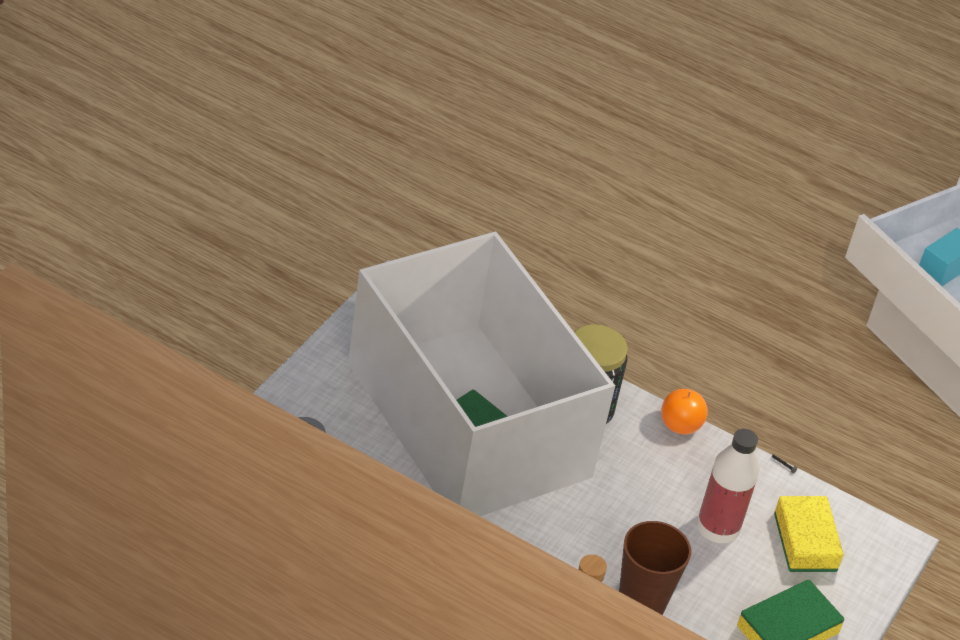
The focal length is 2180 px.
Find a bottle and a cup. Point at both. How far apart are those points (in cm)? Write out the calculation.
Bottle: at (730, 489), depth ≈ 267.0 cm
Cup: at (653, 563), depth ≈ 263.7 cm
Difference in the image plane ≈ 13.0 cm
Depth difference = 267.0 − 263.7 = 3.3 cm
Straight-line distance = √(difference in the image plane² + depth difference²) = √(13.0² + 3.3²) = 13.4 cm
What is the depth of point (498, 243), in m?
2.839
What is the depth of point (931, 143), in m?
4.447
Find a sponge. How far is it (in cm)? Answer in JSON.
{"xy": [792, 616], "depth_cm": 263.1}
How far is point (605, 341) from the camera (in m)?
2.796
